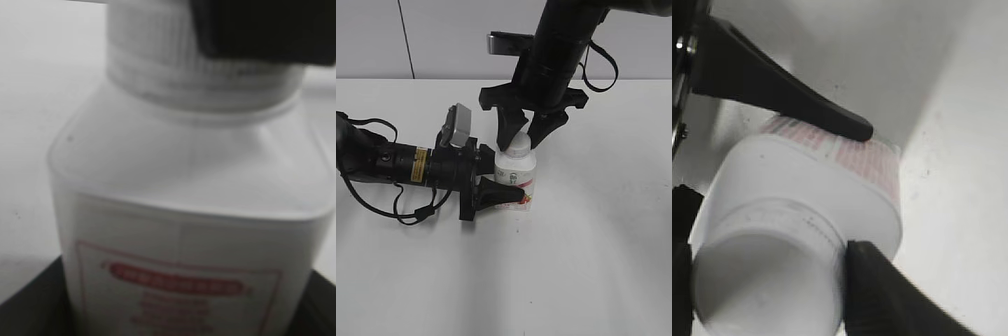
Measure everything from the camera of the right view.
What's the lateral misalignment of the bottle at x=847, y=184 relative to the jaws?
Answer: Right: 21 mm.
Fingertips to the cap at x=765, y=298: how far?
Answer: Approximately 19 mm.
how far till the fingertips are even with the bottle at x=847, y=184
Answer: Approximately 9 mm.
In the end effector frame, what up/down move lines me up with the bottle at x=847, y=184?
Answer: Up: 23 mm.
